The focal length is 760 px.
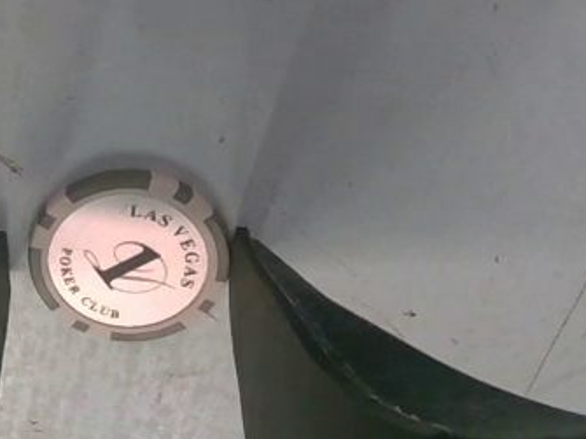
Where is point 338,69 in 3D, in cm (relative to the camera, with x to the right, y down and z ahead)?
(0.7, -2.7, 13.6)

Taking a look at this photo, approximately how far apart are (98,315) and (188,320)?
0.019 meters

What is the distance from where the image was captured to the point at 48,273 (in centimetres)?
14.4

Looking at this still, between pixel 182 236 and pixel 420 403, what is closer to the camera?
pixel 420 403

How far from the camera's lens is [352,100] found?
14.0 centimetres

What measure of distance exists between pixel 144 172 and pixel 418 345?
7.3 cm

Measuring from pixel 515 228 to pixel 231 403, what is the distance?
0.071 metres

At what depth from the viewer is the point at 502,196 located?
0.513 ft

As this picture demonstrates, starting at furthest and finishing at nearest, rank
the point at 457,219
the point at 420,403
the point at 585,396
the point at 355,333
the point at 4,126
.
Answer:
the point at 585,396, the point at 457,219, the point at 4,126, the point at 355,333, the point at 420,403

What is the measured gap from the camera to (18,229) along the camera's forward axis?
0.467 feet

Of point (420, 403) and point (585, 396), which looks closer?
point (420, 403)

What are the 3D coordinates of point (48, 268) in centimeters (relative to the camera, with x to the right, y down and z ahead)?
(-4.8, 1.0, 14.3)

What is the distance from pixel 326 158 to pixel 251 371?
4.2 cm

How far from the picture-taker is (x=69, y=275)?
144 millimetres

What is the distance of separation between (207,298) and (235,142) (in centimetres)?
3.3

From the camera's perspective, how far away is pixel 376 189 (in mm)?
151

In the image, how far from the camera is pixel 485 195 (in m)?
0.155

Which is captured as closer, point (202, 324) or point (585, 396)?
point (202, 324)

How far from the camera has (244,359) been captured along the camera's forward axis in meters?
0.136

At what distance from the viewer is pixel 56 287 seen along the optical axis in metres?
0.145

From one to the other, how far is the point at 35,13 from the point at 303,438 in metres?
0.079

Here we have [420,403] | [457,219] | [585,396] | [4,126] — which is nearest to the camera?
[420,403]

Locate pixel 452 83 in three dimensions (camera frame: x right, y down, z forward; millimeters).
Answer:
(27, -24, 141)
